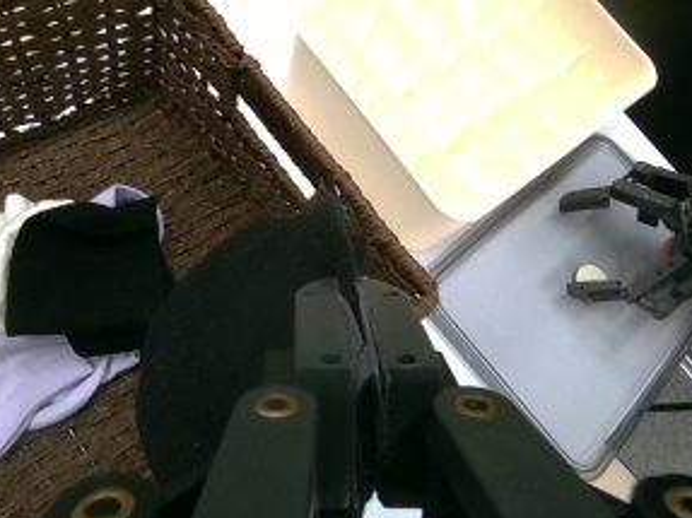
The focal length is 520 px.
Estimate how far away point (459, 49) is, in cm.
49.2
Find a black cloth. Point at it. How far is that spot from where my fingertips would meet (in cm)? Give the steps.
Where the fingertips would meet: at (342, 323), depth ≈ 11.4 cm
Black cloth: at (88, 271), depth ≈ 29.1 cm
Forward = object depth - fingertip depth = 29.1 - 11.4 = 17.7 cm
Right of the fingertips ≈ -12.6 cm
Down from the fingertips ≈ -1.8 cm
Distance = √(forward² + right² + down²) = √(17.7² + (-12.6)² + (-1.8)²) = 21.8 cm
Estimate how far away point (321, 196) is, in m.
0.298
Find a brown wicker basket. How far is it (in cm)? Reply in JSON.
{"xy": [109, 83], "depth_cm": 37.1}
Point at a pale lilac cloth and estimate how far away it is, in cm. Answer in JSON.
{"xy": [42, 379], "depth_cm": 30.1}
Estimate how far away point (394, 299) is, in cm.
10.8
